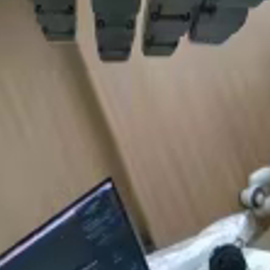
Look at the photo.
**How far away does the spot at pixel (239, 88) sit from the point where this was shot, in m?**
3.027

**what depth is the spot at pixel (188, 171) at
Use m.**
2.762

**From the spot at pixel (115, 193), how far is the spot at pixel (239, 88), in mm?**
2254

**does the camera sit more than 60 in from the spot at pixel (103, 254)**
No

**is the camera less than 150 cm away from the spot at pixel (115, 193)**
Yes

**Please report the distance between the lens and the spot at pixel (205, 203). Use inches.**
108.4

